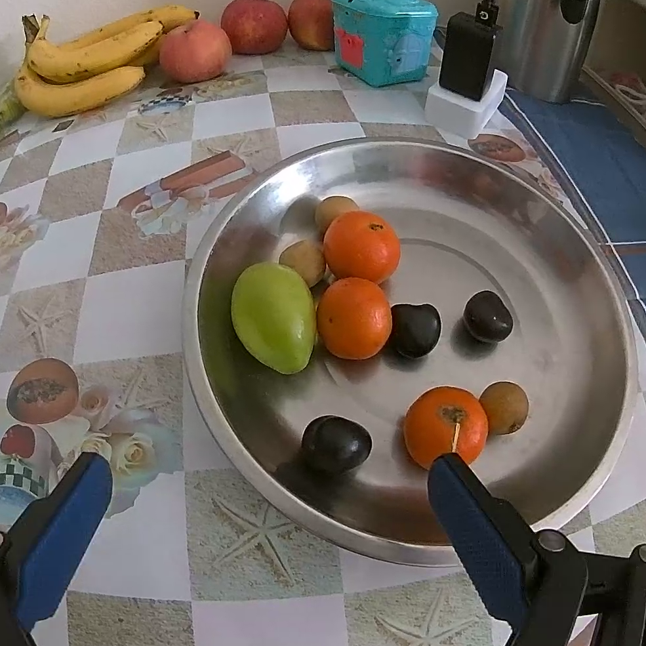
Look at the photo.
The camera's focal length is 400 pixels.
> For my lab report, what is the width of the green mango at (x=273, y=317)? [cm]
It's about 3.8 cm across.
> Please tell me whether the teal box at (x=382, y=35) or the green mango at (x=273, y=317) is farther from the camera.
The teal box is farther.
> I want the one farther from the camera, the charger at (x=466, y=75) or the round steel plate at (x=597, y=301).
My answer is the charger.
